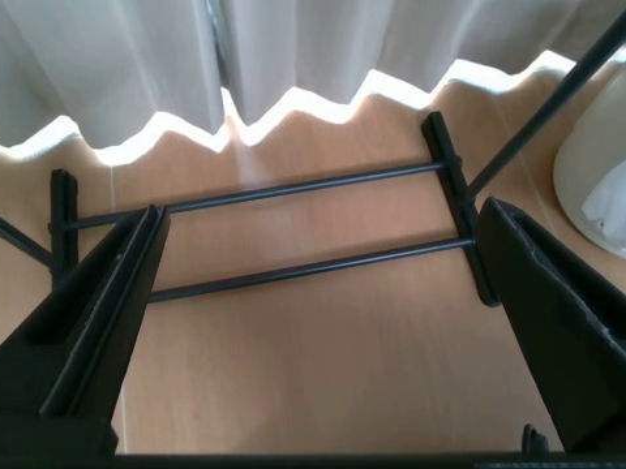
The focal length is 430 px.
How much deeper does the point at <428, 74> sit in the image than the point at <213, 67>? 16.7 cm behind.
How much deeper does the point at <556, 215> sit in the image than the point at <241, 334>? 12.6 cm behind.
How far does the camera sit from the point at <459, 261>? It's roughly 80.1 cm from the lens.
Estimate the distance between the camera and the point at <286, 352>. It's about 71.7 cm away.
How much distance separates the camera from the point at <221, 216>? I'd estimate 80.6 cm.
